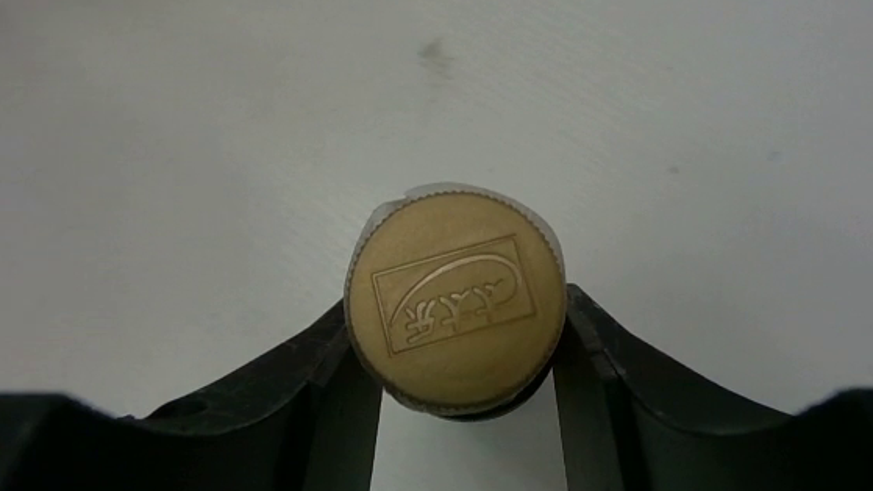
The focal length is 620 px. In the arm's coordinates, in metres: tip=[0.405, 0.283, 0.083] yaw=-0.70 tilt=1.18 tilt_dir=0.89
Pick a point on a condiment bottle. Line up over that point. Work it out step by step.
Condiment bottle: at (455, 304)
Going straight down, the gripper lands at: (467, 294)
Gap right in the image ≈ 0.001 m
Gap up in the image ≈ -0.011 m
Image right, in the arm's axes = (cos(yaw), sin(yaw)) = (cos(-0.70), sin(-0.70)) = (0.765, -0.644)
Image up, in the arm's axes = (-sin(yaw), cos(yaw)) = (0.644, 0.765)
Move = gap right × image right + gap up × image up = 0.001 × (0.765, -0.644) + (-0.011) × (0.644, 0.765) = (-0.006, -0.009) m
Goal = tip + move = (0.405, 0.283) + (-0.006, -0.009) = (0.399, 0.274) m
Distance to move = √((-0.006)² + (-0.009)²) = 0.011 m
Already lined up (within 0.02 m)? 0.011 < 0.02, so yes
